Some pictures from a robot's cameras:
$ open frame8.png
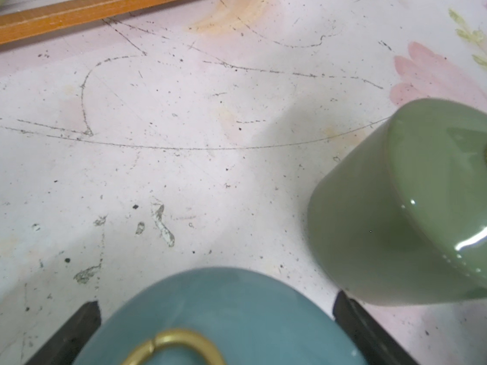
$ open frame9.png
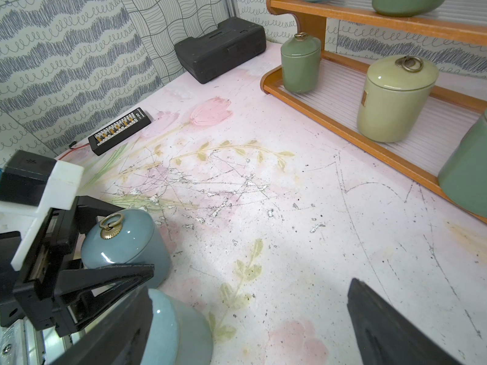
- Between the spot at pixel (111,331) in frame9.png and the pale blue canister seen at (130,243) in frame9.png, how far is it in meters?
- 0.171 m.
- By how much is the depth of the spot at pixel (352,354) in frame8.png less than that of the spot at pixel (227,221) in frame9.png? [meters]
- 0.234 m.
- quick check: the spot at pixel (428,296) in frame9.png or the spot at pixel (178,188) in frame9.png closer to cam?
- The spot at pixel (428,296) in frame9.png.
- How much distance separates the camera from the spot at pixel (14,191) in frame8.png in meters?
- 0.141 m.
